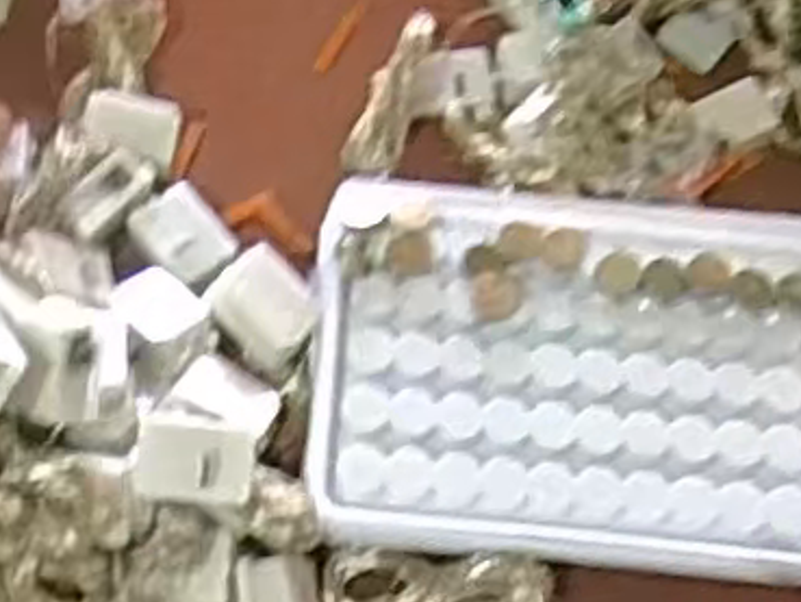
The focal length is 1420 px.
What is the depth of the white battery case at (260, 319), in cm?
36.2
